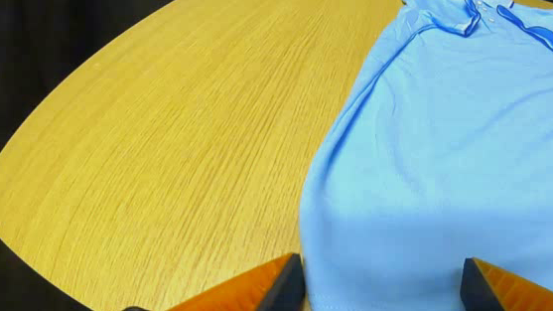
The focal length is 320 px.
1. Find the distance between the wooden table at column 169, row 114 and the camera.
Around 10.1 in
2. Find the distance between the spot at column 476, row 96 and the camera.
Around 9.0 in
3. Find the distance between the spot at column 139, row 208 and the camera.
Around 7.6 in
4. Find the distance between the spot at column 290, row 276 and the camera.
Around 5.3 in
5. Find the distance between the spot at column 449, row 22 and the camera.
Around 13.2 in
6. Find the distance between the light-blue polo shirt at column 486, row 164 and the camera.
Around 6.9 in
